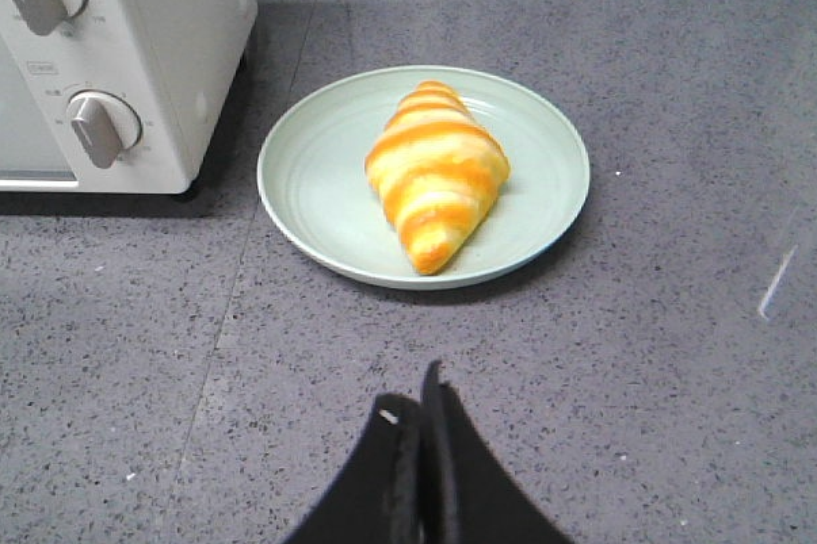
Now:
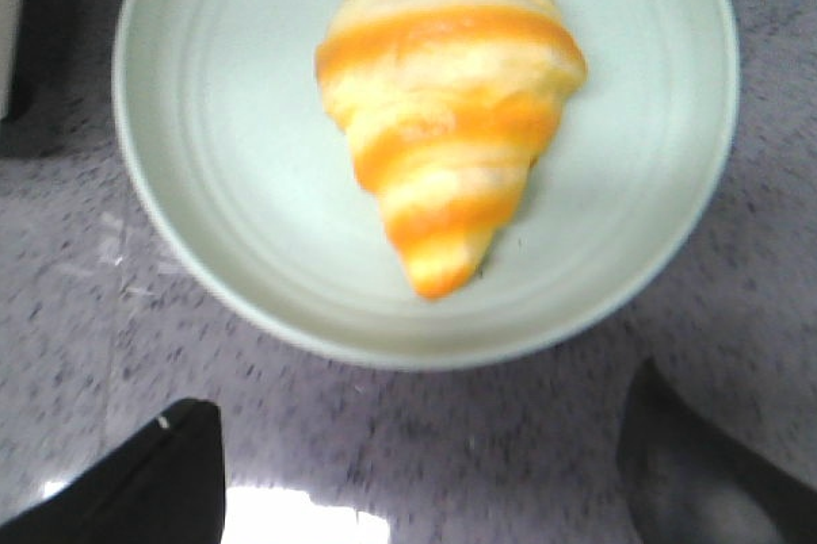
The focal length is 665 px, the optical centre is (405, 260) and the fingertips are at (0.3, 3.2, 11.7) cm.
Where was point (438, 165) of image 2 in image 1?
[429, 190]
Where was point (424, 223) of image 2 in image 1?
[421, 218]
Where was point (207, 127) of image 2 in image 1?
[299, 203]
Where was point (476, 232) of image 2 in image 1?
[449, 225]
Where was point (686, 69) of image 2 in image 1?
[565, 174]
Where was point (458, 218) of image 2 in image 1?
[440, 214]
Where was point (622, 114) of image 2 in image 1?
[534, 200]
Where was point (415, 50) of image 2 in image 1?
[418, 139]
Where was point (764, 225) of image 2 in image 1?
[622, 253]
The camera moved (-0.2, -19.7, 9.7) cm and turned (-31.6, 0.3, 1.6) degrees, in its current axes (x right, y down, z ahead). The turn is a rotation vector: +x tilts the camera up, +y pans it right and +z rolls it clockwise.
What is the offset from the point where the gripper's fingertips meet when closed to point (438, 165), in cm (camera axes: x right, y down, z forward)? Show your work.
Same point in image 1: (429, 190)
Lens distortion: small
With the camera's turn undone = (429, 190) rotated by (31.6, -0.3, -1.6) degrees = (422, -253)
Disparity in y = -253 - 165 = -418 px
Pixels from centre = -253 - 260 = -513 px
Depth = (focal length * move down - pixels from centre * move ahead) / disparity = (665 * (-19.7) - (-513) * 9.7) / (-418) = (-13100.5 - (-4976.1)) / (-418) = -8124.4 / (-418) = 19.4 cm
Right of the camera = (x - centre x) * depth / focal length = (438 - 405) * 19.4 / 665 = 1.0 cm
Down from the camera = (y - centre y) * depth / focal length = (165 - 260) * 19.4 / 665 = -2.8 cm
Offset = (right, down, depth) - fingertips = (1.0, -2.8, 19.4) - (0.3, 3.2, 11.7) = (0.7, -6.0, 7.7) cm
Between the fingers? no
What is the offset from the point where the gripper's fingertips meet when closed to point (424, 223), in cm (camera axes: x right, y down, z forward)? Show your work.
Same point in image 1: (421, 218)
Lens distortion: small
With the camera's turn undone = (421, 218) rotated by (31.6, -0.3, -1.6) degrees = (413, -210)
Disparity in y = -210 - 223 = -433 px
Pixels from centre = -210 - 260 = -470 px
Depth = (focal length * move down - pixels from centre * move ahead) / disparity = (665 * (-19.7) - (-470) * 9.7) / (-433) = (-13100.5 - (-4559)) / (-433) = -8541.5 / (-433) = 19.7 cm
Right of the camera = (x - centre x) * depth / focal length = (424 - 405) * 19.7 / 665 = 0.6 cm
Down from the camera = (y - centre y) * depth / focal length = (223 - 260) * 19.7 / 665 = -1.1 cm
Offset = (right, down, depth) - fingertips = (0.6, -1.1, 19.7) - (0.3, 3.2, 11.7) = (0.3, -4.3, 8.0) cm
Between the fingers? no
